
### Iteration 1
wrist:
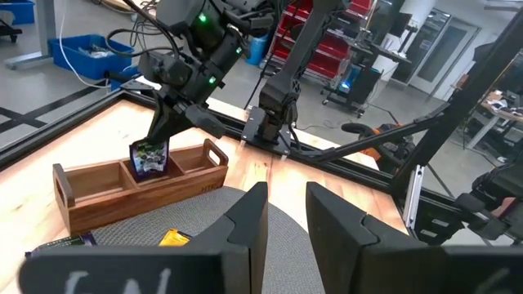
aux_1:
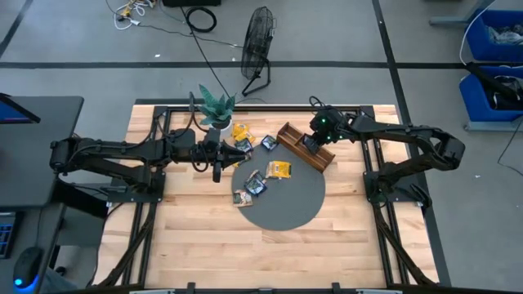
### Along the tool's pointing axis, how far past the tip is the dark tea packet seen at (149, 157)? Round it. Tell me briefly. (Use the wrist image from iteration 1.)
Roughly 0.28 m.


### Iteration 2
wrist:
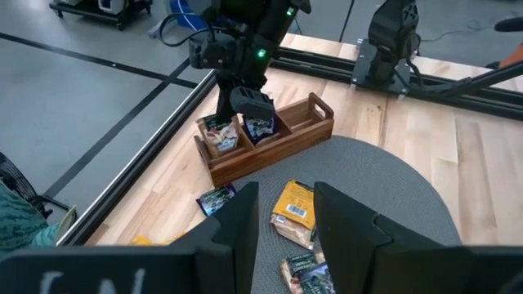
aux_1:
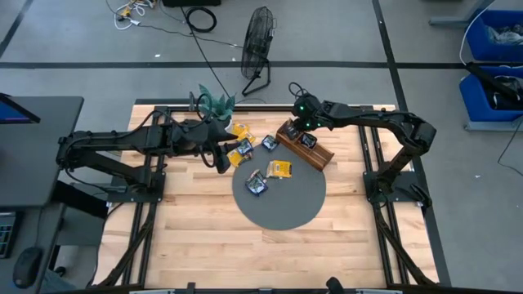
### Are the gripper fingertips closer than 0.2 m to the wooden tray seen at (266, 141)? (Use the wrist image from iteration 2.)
No

